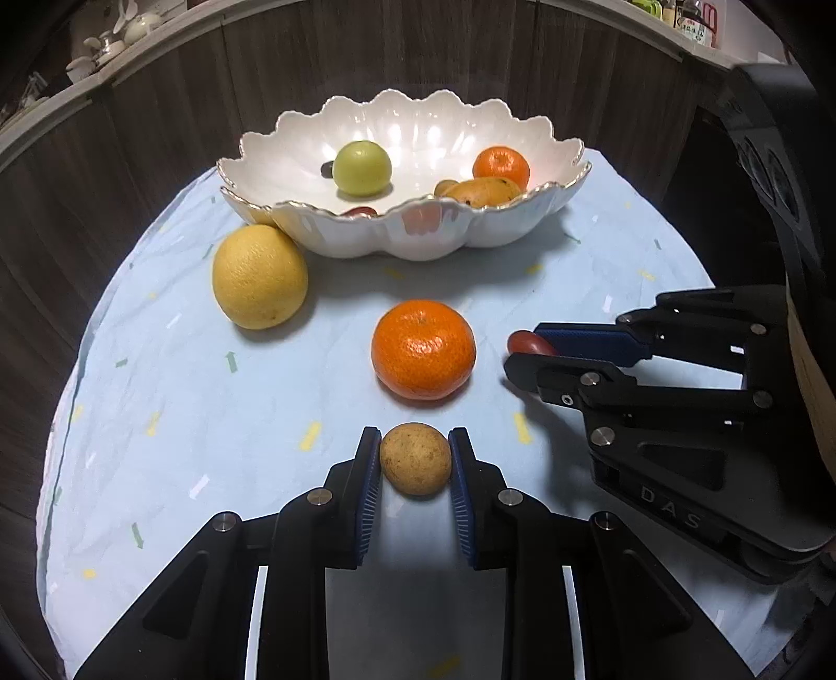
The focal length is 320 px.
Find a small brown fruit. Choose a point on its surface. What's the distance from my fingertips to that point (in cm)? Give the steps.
Where the fingertips would meet: pixel (414, 440), depth ≈ 13.1 cm
Small brown fruit: pixel (416, 461), depth ≈ 10.4 cm
Forward = object depth − fingertip depth = 10.4 − 13.1 = -2.7 cm
Right of the fingertips ≈ 0.1 cm
Down from the fingertips ≈ 0.0 cm
Distance = √(forward² + right² + down²) = √((-2.7)² + 0.1² + 0.0²) = 2.7 cm
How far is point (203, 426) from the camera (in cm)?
13.5
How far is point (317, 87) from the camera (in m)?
0.439
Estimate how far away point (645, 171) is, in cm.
53.4
